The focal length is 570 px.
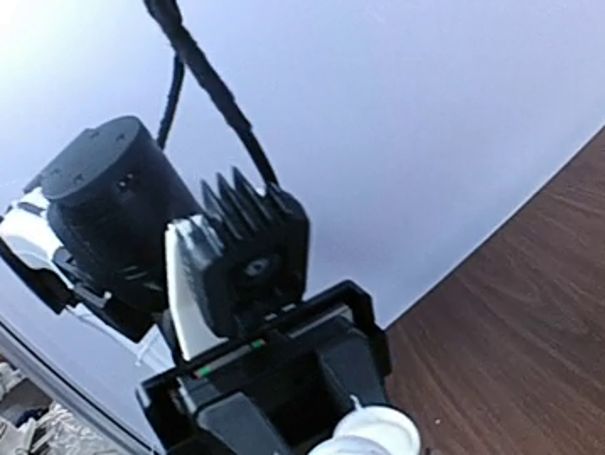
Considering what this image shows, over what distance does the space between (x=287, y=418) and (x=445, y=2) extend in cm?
64.1

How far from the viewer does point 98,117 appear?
0.654m

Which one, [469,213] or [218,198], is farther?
[469,213]

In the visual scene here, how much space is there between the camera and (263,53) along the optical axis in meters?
0.668

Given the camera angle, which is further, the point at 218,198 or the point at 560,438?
the point at 560,438

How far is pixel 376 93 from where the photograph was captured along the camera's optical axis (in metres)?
0.713

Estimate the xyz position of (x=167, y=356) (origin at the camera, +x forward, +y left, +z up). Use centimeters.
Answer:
(54.1, 13.2, -12.6)

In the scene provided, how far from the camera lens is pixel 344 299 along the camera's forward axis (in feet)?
0.760

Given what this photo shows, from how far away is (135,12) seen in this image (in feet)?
2.052

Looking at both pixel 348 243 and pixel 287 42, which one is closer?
pixel 287 42

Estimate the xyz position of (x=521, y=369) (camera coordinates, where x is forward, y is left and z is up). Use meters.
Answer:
(0.538, -0.219, -0.147)

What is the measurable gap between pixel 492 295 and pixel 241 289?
54.7 centimetres

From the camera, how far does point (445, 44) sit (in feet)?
2.340

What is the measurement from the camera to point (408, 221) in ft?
2.532

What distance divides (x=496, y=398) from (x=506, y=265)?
0.200m

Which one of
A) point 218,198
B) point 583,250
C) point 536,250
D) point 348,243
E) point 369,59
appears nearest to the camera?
point 218,198

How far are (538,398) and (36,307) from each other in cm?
62.2

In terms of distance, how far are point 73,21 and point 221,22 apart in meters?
0.181

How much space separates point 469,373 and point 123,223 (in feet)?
1.516

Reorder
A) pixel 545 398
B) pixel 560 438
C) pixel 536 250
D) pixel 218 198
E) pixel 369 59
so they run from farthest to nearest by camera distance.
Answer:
pixel 369 59 > pixel 536 250 > pixel 545 398 > pixel 560 438 > pixel 218 198

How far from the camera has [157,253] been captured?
0.249 meters

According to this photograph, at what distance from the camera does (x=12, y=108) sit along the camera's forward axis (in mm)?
628

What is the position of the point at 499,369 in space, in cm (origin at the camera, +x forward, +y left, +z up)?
(56.1, -20.3, -15.1)
